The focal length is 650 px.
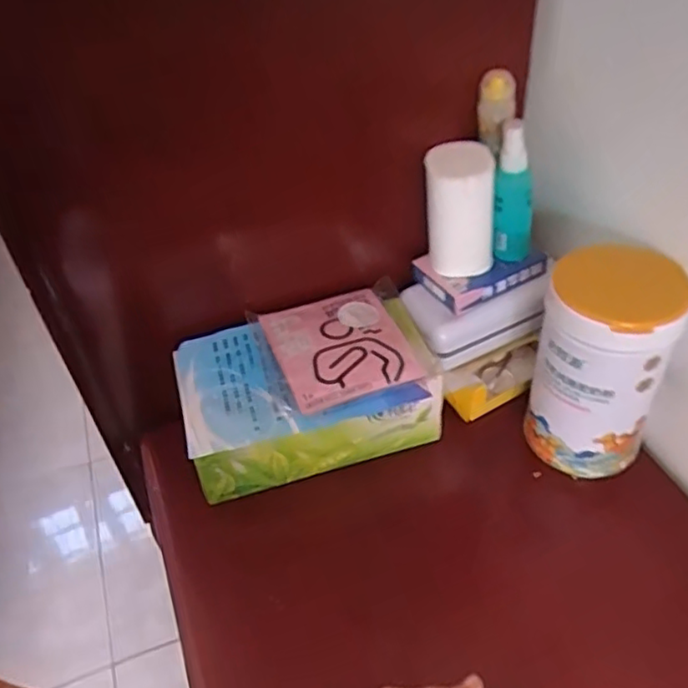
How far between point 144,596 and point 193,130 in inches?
44.35

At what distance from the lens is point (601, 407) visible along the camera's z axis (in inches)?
21.18

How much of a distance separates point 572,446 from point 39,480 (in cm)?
126.3

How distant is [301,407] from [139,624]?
43.23 inches

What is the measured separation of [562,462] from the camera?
0.602m

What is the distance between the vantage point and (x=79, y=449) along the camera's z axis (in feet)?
6.150

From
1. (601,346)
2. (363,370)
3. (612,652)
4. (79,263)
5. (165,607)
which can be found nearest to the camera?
(601,346)

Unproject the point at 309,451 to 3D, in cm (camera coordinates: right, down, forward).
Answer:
(-3.1, 9.7, 59.2)

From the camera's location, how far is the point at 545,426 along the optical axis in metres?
0.593

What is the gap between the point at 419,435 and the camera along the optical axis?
624 mm

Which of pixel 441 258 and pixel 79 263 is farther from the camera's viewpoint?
pixel 79 263

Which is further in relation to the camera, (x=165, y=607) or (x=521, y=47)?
(x=165, y=607)

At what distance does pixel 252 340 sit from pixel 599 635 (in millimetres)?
469

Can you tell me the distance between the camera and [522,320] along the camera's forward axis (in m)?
0.645

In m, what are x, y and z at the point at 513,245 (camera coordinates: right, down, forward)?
(0.161, -0.093, 0.620)

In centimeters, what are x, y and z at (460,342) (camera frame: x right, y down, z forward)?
(11.3, -0.1, 63.2)

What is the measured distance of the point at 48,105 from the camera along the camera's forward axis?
68.7 centimetres

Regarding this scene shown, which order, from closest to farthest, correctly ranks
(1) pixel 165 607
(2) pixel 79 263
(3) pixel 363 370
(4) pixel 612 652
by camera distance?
1. (3) pixel 363 370
2. (4) pixel 612 652
3. (2) pixel 79 263
4. (1) pixel 165 607

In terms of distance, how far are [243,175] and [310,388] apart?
0.287 m

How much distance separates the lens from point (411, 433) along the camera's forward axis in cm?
61.9

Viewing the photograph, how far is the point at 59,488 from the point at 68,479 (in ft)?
0.112

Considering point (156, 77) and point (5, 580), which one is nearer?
point (156, 77)

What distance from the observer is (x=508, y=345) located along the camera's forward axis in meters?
0.666
